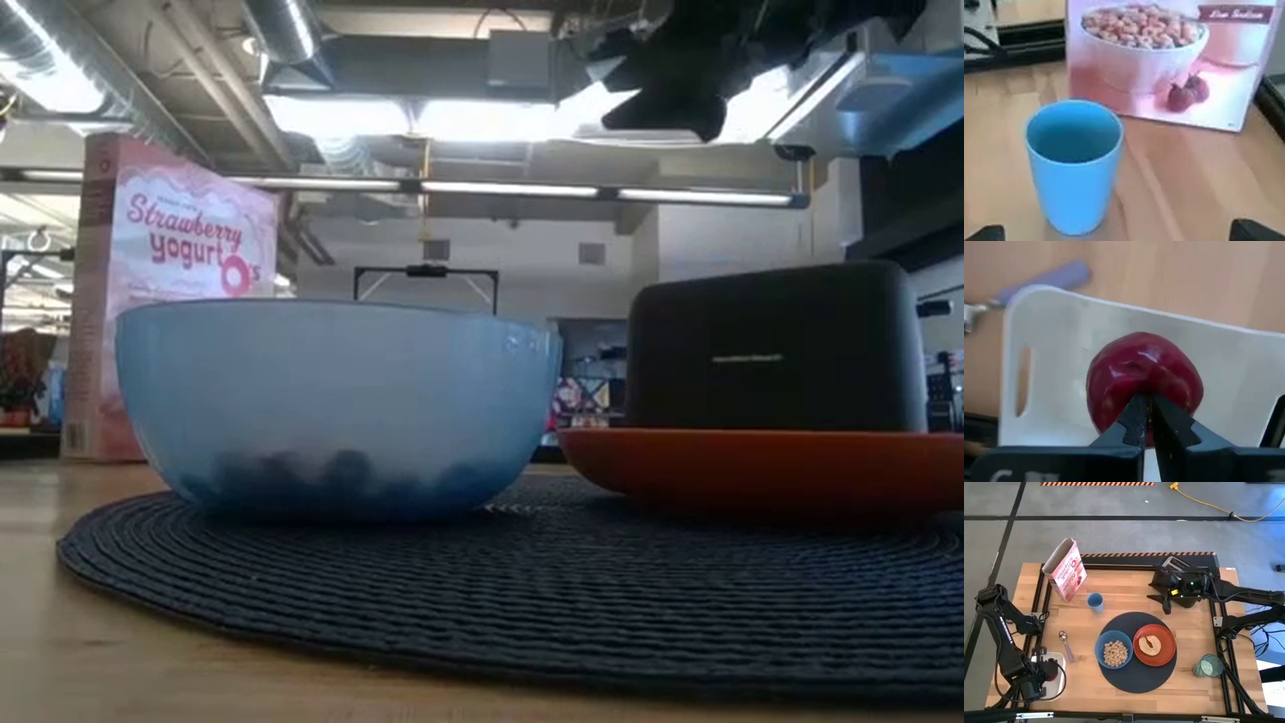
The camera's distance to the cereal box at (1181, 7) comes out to 49.3cm.
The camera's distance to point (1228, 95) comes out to 54.2cm.
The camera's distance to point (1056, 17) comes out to 74.1cm.
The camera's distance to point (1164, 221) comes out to 45.9cm.
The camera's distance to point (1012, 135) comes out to 54.4cm.
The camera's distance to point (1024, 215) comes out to 45.6cm.
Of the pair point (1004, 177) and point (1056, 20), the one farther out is point (1056, 20).
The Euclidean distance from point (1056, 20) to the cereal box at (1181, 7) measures 27.7cm.
